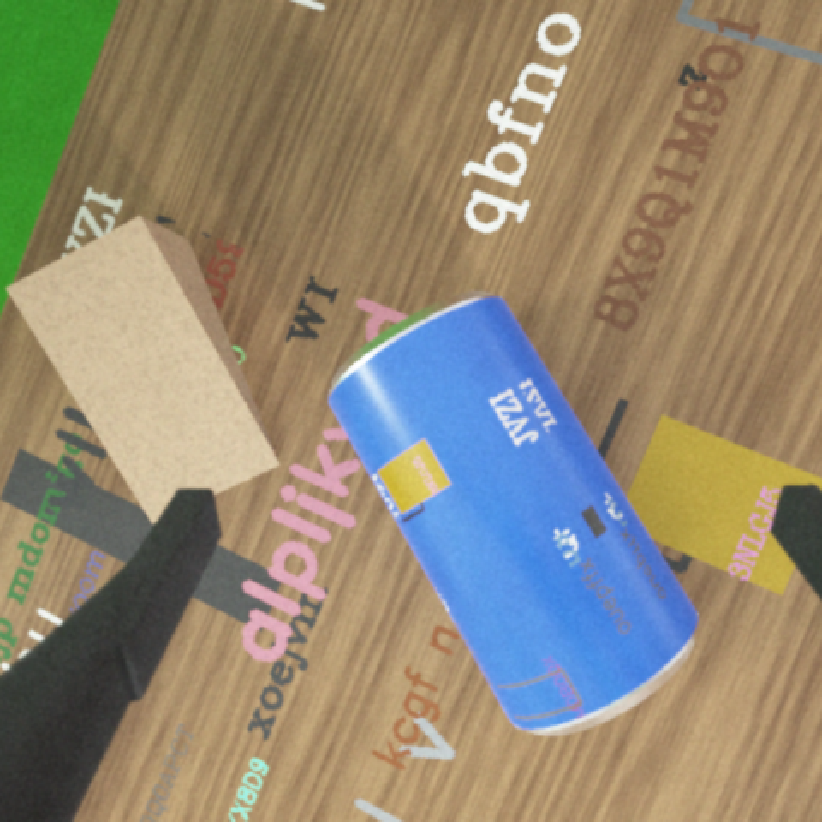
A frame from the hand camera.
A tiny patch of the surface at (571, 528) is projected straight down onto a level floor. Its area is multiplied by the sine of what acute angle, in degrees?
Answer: 62
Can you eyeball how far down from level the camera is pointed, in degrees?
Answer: 77
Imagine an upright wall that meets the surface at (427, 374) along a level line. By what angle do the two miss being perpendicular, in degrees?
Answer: 7
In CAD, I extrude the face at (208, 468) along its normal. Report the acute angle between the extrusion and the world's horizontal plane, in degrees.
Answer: 73
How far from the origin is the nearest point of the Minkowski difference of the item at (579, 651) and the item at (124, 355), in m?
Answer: 0.046
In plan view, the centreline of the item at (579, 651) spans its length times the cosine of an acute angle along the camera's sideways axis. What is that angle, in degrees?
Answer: 59
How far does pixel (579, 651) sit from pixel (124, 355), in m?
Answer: 0.195
